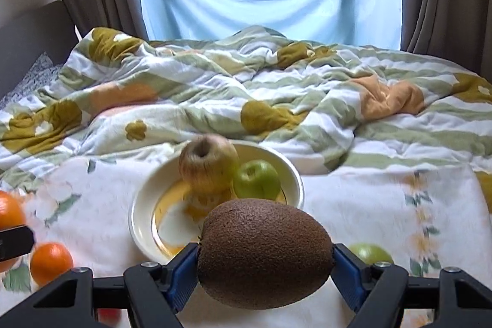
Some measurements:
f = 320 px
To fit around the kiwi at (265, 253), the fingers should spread 2.0 in.
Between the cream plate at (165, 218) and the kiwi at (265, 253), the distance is 11.2 in.
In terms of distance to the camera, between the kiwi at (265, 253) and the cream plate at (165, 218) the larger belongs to the cream plate.
